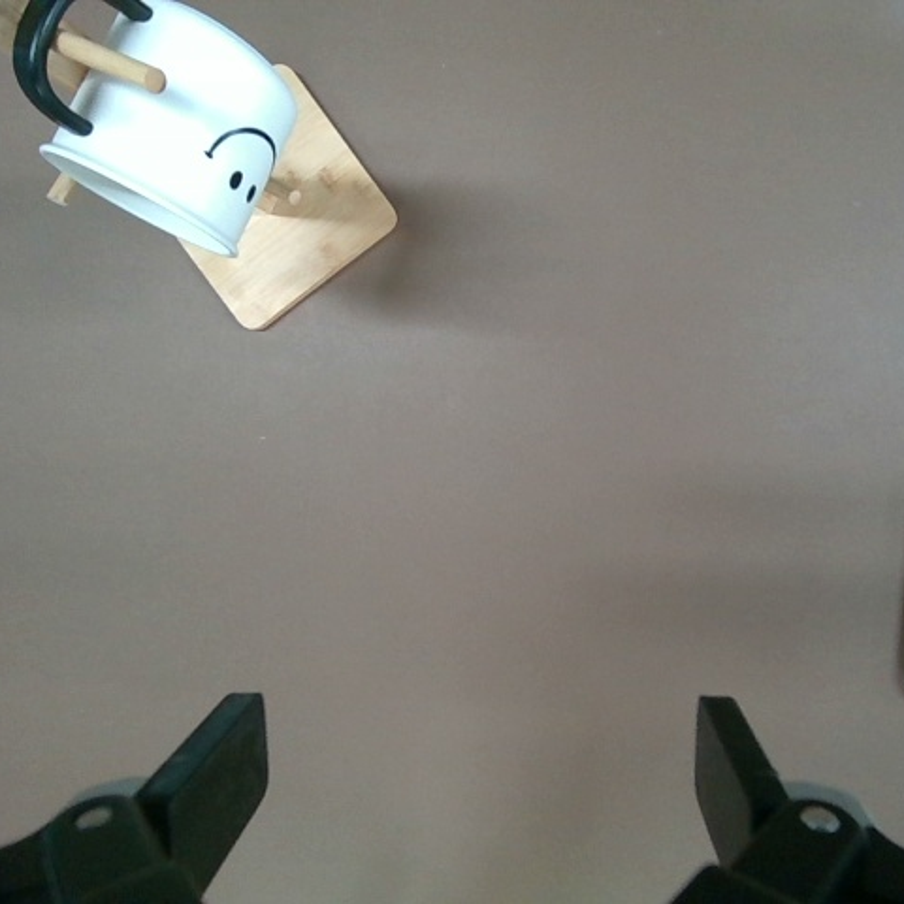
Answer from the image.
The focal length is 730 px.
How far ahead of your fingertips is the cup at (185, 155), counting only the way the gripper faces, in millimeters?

181 mm

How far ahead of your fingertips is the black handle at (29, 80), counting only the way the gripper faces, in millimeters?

150 mm

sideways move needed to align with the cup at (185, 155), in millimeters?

Left by 145 mm

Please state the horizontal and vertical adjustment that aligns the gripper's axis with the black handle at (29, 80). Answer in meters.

Left by 0.194 m; up by 0.205 m

